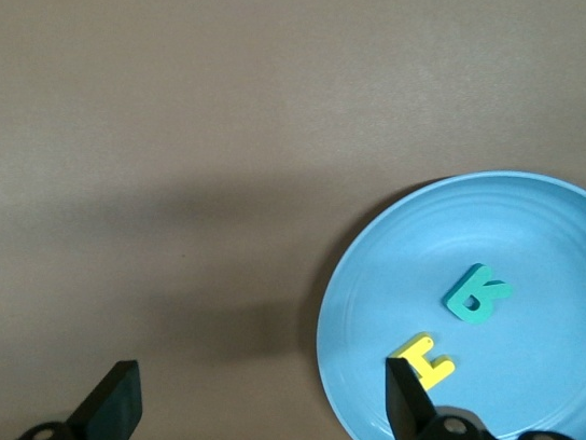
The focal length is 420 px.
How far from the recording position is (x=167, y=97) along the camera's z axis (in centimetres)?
25.0

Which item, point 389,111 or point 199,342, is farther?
point 199,342

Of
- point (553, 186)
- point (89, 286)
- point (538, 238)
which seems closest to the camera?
point (553, 186)

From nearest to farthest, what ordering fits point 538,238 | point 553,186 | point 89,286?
point 553,186 < point 538,238 < point 89,286

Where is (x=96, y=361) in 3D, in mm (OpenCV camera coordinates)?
(-132, 95, 280)

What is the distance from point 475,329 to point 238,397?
159 mm

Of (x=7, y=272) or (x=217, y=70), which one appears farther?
(x=7, y=272)

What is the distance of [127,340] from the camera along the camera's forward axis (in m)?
0.276

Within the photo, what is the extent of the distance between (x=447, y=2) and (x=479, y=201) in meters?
0.114

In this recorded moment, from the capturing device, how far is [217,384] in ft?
0.912

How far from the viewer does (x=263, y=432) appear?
0.282 m

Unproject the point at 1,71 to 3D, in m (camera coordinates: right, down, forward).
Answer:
(-0.180, -0.092, 0.253)

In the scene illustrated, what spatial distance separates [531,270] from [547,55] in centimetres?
12.5

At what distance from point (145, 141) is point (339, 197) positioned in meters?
0.124

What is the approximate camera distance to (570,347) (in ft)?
0.836

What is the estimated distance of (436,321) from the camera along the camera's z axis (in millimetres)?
258

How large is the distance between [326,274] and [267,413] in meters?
0.104

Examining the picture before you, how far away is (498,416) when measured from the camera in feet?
0.866

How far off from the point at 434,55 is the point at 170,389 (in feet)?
0.882

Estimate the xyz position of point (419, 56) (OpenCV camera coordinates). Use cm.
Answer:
(7.3, -9.4, 23.8)

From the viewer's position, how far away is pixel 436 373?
0.837 ft

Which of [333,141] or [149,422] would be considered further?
[149,422]

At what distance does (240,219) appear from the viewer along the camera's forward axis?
0.259 m
